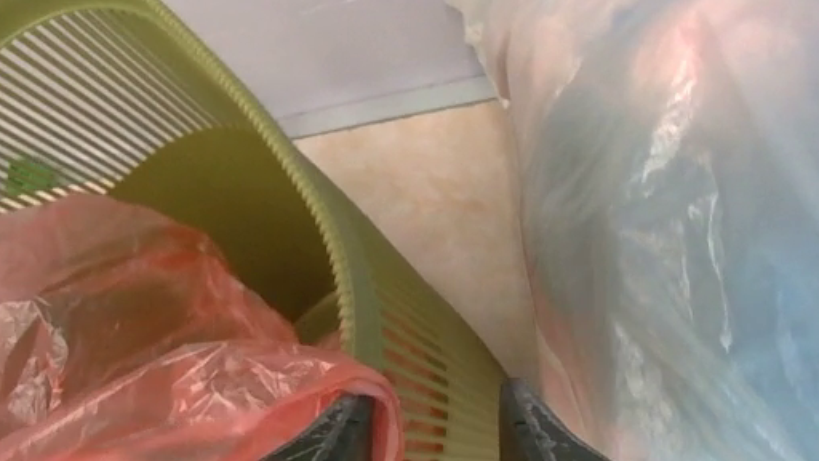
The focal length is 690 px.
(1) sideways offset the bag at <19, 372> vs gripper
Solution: left: 13.5 cm
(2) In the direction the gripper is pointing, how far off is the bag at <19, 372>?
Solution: 4.2 cm
